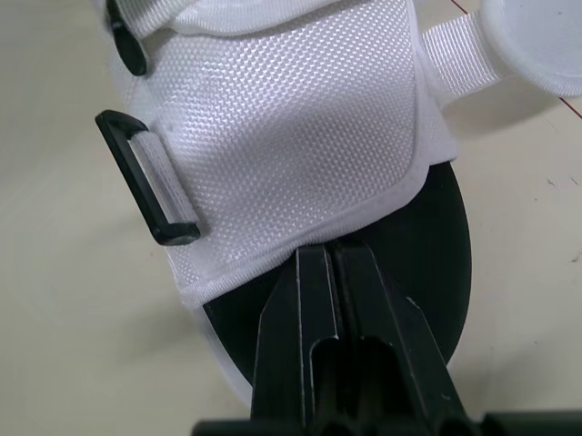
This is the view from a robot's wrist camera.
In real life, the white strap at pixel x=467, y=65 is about 2.4 centimeters long.
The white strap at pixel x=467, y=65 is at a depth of 11.4 centimeters.
